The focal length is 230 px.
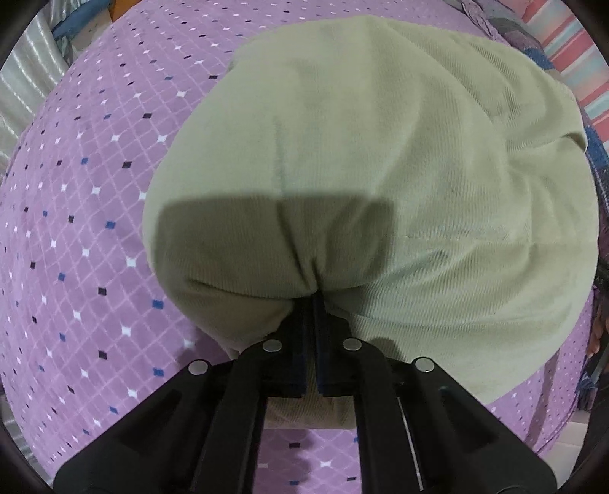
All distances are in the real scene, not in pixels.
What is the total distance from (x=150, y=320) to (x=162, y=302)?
0.015 metres

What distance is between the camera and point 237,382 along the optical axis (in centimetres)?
5.7

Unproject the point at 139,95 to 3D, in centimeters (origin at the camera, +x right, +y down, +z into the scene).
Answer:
(-14.7, -13.2, 13.8)

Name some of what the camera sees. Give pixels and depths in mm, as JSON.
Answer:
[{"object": "pale green garment", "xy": [365, 160], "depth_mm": 93}]

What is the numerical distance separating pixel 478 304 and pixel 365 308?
1.98 inches

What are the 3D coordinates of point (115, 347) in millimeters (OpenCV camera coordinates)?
(-122, 67, 103)

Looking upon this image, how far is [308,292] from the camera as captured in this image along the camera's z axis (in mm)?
95

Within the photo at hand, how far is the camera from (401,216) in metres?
0.088

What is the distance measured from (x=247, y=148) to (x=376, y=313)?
0.087 meters

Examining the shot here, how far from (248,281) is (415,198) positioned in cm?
7.5

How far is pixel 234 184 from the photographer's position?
0.292ft

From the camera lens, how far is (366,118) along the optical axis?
0.307ft

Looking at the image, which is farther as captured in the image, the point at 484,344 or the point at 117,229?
the point at 117,229

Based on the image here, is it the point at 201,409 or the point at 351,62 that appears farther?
the point at 351,62

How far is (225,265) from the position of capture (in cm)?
8.8

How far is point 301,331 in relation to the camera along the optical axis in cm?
8.1

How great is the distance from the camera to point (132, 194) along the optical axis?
0.409 ft

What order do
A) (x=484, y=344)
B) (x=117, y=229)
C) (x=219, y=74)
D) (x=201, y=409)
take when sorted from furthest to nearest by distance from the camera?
(x=219, y=74) > (x=117, y=229) > (x=484, y=344) > (x=201, y=409)
